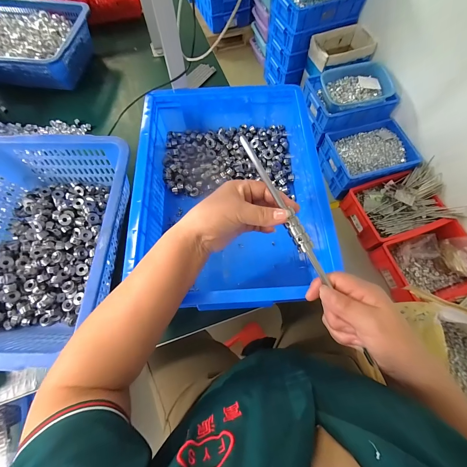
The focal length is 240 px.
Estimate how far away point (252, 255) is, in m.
0.39
